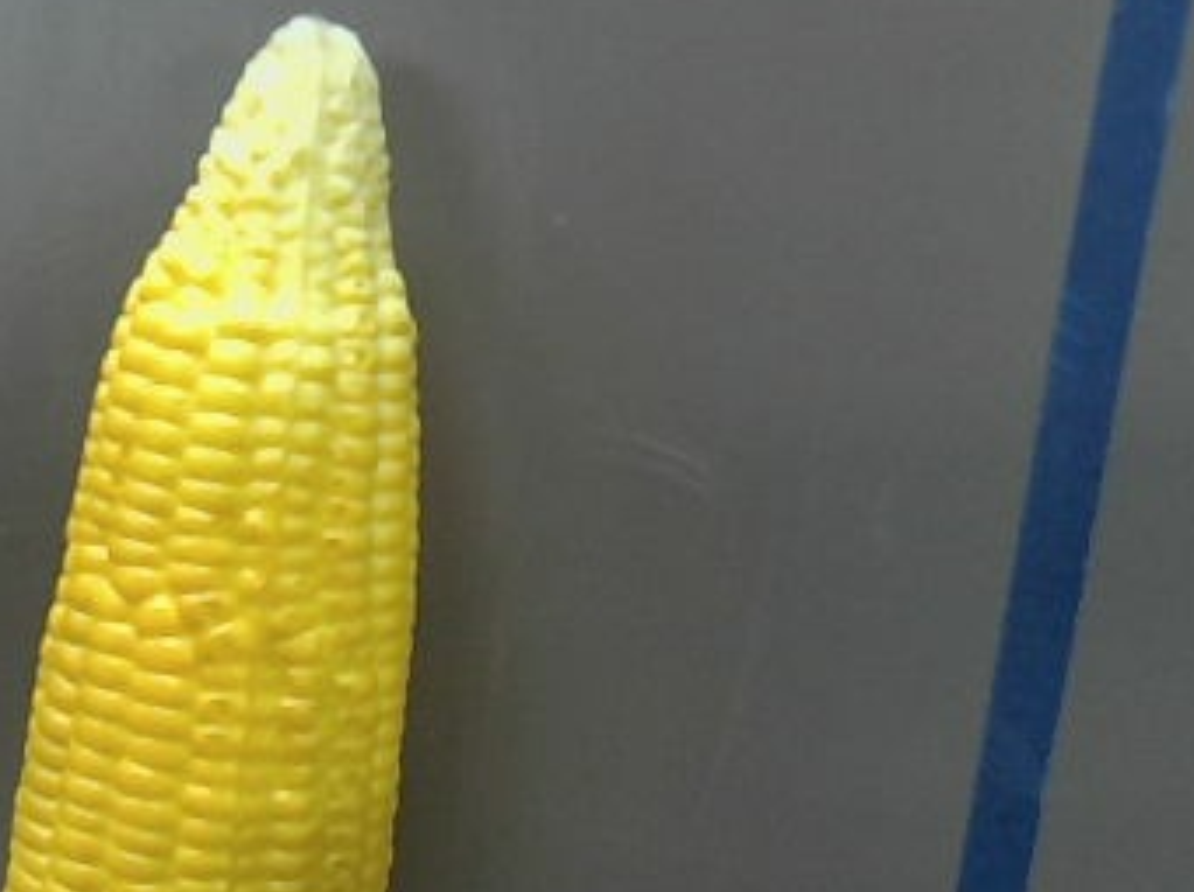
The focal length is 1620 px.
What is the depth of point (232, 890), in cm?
19.5
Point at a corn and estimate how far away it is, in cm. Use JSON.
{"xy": [204, 813], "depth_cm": 19.3}
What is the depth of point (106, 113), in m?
0.223
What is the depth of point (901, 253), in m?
0.217
